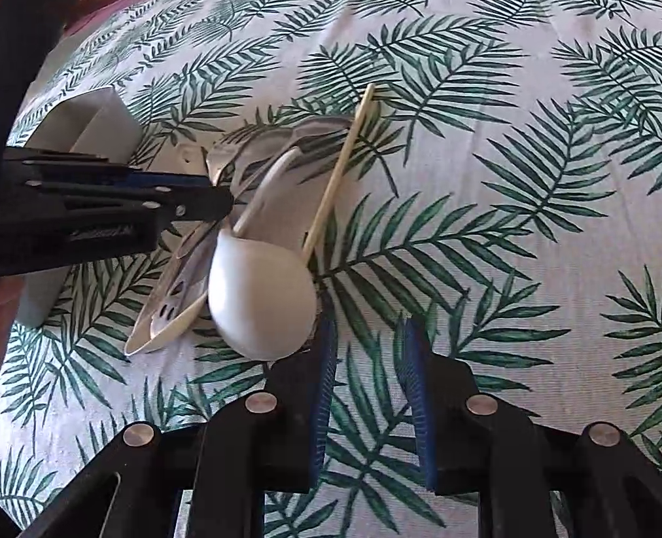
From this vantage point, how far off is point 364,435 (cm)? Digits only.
16.0
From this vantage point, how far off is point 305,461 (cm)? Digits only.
7.3
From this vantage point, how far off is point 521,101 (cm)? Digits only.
22.5
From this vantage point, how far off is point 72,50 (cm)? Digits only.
63.2
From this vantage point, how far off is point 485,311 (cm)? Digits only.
17.1
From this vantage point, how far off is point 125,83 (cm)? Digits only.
40.9
